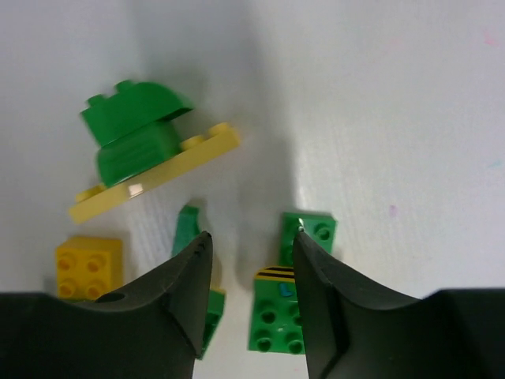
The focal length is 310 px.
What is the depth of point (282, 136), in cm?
18.1
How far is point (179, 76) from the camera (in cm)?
17.2
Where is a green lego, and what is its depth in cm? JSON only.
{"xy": [276, 320], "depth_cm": 15.4}
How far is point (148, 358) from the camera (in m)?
0.06
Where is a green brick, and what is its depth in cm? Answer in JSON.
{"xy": [139, 104], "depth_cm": 14.8}
